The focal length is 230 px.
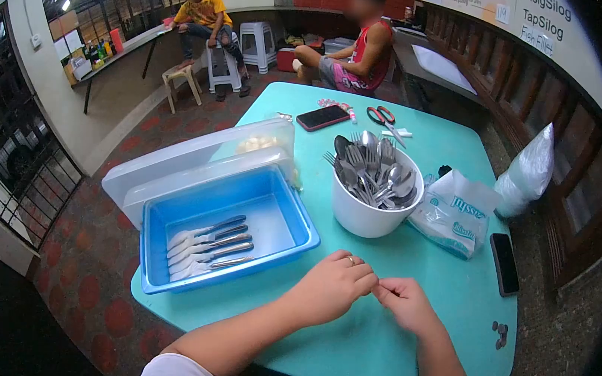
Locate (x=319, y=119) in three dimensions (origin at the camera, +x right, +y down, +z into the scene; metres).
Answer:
(0.062, -0.216, 0.699)

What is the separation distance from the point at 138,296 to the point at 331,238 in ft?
1.360

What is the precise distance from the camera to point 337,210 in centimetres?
44.6

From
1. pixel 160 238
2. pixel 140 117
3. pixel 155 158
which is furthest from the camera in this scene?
pixel 140 117

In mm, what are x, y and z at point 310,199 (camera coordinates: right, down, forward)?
(21, 26, 518)

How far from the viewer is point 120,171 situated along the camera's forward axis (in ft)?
0.803

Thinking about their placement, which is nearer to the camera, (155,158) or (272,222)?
(155,158)

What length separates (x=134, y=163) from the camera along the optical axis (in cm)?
25.8

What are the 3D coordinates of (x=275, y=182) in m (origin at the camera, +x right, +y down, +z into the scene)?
(-0.052, -0.011, 0.468)

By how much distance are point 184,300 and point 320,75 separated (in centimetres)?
136.8

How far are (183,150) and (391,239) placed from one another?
416mm

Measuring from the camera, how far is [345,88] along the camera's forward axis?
129.1 cm

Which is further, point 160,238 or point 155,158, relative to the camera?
point 160,238

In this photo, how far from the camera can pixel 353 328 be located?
330 millimetres

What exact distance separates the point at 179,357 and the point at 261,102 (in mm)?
768

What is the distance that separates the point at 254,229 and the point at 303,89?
0.605m

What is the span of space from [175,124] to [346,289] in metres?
2.222

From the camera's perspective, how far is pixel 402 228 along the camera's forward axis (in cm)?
45.0

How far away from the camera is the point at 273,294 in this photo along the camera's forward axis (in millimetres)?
371

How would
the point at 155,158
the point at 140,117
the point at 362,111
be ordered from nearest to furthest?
1. the point at 155,158
2. the point at 362,111
3. the point at 140,117

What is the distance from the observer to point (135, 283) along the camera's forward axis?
1.130 ft

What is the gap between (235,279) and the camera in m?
0.384
